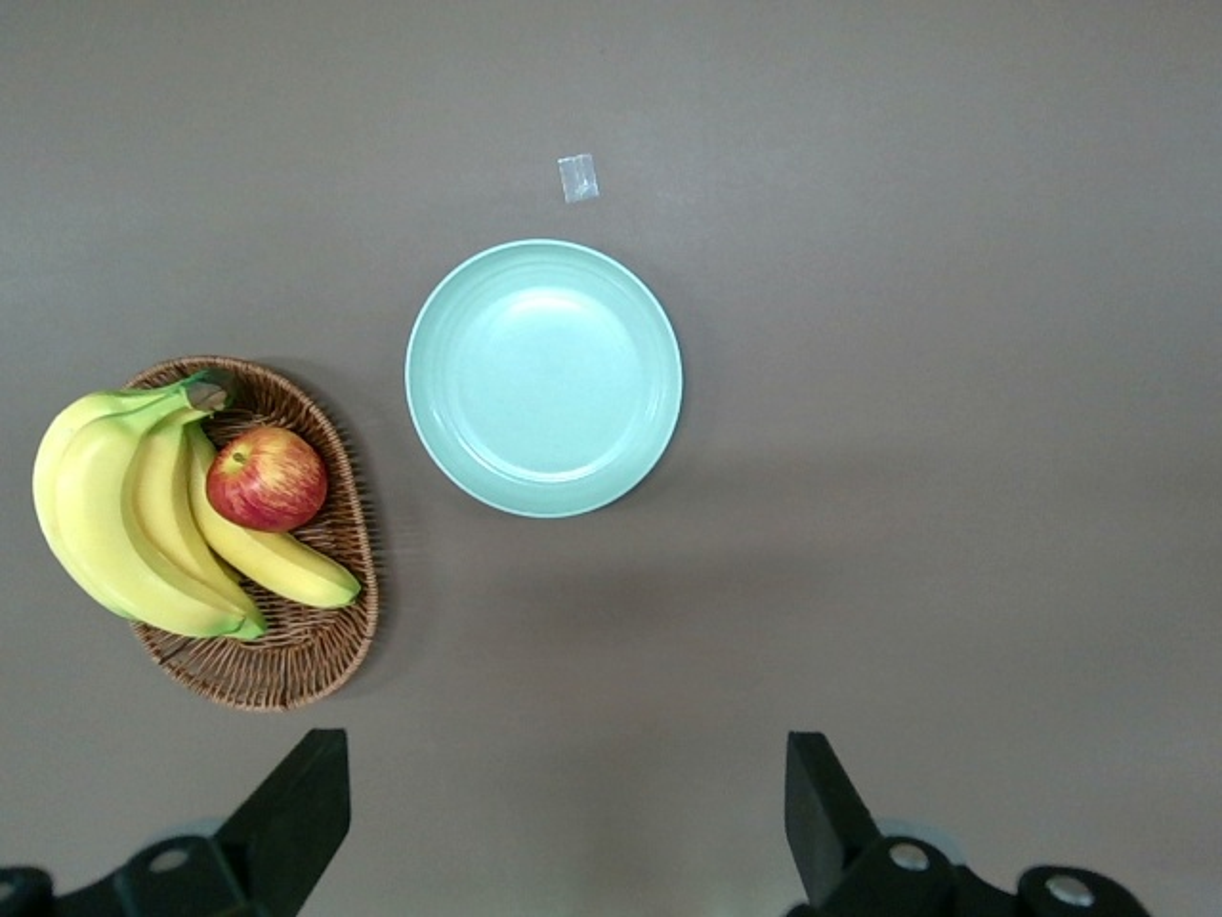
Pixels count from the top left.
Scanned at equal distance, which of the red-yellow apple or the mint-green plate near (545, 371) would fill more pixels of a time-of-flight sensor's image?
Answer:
the mint-green plate
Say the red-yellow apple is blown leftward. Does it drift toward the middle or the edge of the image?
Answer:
the edge
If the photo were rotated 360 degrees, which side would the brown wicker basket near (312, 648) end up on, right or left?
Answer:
left
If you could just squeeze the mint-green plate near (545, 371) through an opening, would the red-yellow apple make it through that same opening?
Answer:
yes
